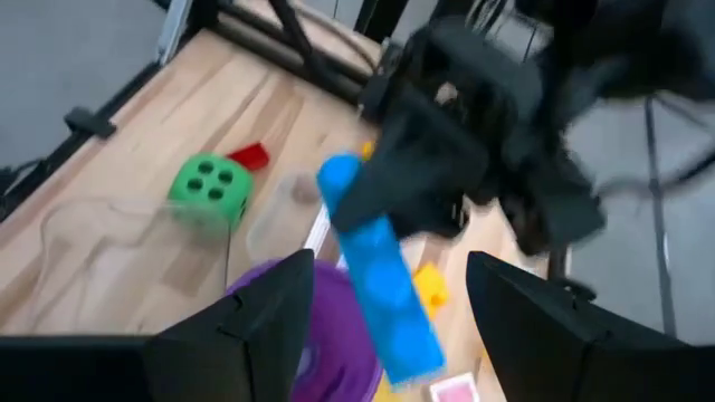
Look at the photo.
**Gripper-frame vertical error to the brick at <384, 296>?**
Down 53 millimeters.

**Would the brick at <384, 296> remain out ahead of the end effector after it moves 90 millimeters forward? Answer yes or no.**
No.

